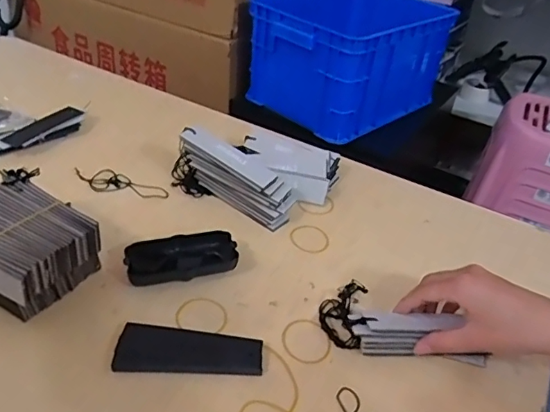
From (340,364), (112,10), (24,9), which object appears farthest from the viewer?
(24,9)

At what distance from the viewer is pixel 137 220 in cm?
59.3

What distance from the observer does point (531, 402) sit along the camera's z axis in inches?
17.08

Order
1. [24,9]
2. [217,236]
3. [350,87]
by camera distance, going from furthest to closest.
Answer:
1. [24,9]
2. [350,87]
3. [217,236]

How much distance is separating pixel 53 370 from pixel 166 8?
954 millimetres

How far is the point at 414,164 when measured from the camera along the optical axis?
1562mm

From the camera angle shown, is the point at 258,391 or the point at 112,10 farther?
the point at 112,10

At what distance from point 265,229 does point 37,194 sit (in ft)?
0.811

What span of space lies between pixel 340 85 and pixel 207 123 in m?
0.305

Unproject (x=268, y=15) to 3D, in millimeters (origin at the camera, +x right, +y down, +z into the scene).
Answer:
(-14, -388, 1003)

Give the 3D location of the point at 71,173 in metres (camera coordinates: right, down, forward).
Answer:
(-0.261, -0.043, 0.642)

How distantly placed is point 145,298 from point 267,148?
0.948 ft

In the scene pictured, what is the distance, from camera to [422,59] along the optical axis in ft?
3.557

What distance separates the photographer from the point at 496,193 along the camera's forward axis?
1102mm

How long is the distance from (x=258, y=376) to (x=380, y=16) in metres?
0.922

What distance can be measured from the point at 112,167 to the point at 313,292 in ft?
1.074

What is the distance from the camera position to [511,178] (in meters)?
1.067

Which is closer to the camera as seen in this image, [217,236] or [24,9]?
[217,236]

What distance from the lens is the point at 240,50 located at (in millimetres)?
1091

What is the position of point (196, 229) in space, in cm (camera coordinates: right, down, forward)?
(-9.2, 2.7, 58.7)

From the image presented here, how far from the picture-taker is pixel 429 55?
110.7cm

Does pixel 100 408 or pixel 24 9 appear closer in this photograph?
pixel 100 408

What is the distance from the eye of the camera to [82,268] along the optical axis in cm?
48.9
